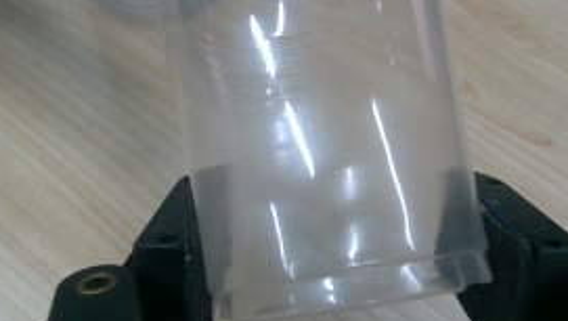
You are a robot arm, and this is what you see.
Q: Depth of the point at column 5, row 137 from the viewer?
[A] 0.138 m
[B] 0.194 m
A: B
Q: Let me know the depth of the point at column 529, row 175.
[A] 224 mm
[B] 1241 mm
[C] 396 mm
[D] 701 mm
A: A
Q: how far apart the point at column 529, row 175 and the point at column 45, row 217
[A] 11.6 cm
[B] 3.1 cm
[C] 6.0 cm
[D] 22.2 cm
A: D
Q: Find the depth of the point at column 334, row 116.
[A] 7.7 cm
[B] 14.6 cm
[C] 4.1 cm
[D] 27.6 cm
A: A
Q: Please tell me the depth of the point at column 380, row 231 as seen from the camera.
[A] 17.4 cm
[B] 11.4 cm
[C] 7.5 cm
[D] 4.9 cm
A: C
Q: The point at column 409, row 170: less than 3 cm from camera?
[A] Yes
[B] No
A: B
